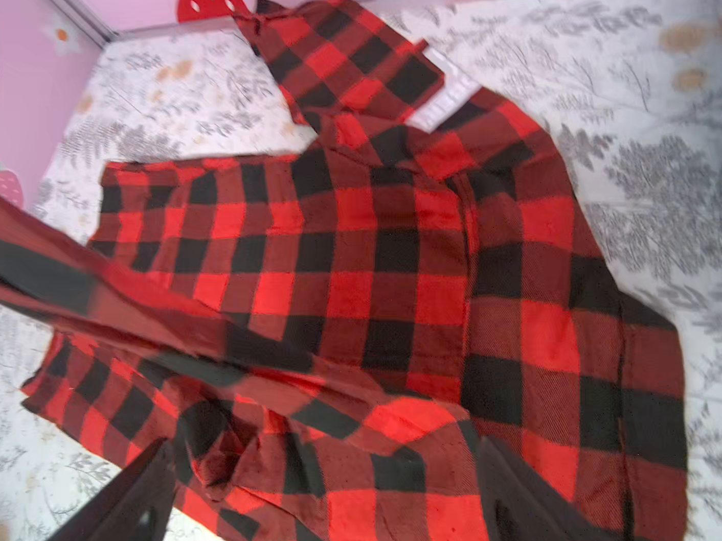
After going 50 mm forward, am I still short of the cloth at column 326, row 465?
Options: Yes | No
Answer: Yes
